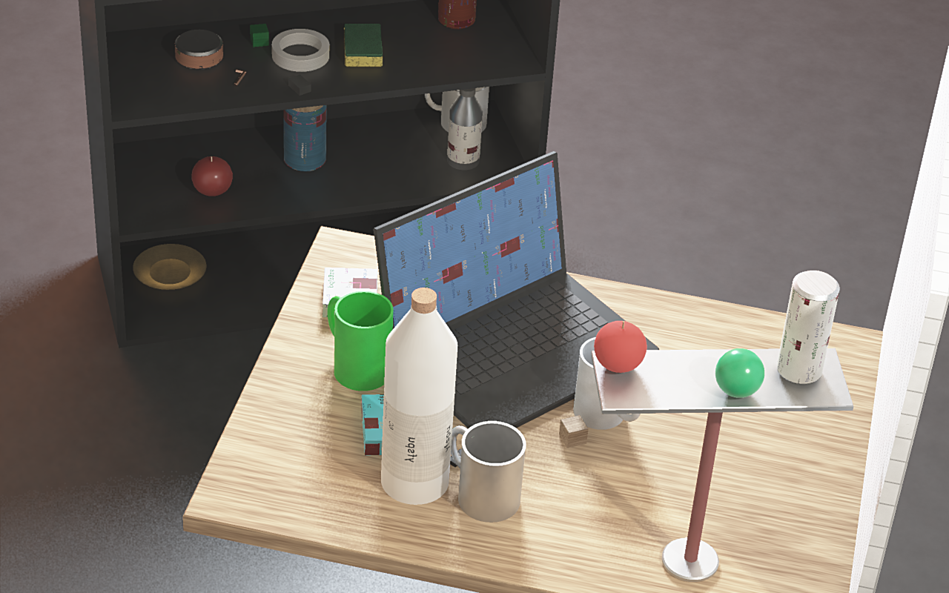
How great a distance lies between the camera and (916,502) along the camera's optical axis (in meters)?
3.804

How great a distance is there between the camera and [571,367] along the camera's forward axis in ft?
9.654

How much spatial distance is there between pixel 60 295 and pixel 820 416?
5.749ft

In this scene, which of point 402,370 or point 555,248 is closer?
point 402,370

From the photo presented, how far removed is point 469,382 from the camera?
290.7 centimetres

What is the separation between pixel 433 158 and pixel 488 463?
1.490 metres

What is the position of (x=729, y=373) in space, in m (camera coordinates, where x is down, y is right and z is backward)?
(0.087, 0.289, -2.432)

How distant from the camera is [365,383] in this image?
9.489 feet

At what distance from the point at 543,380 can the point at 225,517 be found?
489mm

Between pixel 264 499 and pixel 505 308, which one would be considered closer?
pixel 264 499

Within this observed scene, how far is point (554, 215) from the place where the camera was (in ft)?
10.002

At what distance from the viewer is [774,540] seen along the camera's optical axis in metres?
2.725

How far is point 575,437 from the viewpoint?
9.278ft

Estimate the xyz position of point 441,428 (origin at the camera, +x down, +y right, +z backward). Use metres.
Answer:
(0.164, -0.041, -2.670)

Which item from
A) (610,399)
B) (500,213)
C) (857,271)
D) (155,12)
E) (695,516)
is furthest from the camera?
(857,271)

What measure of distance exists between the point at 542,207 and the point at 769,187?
1.572 meters

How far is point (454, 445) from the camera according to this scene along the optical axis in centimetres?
275.8

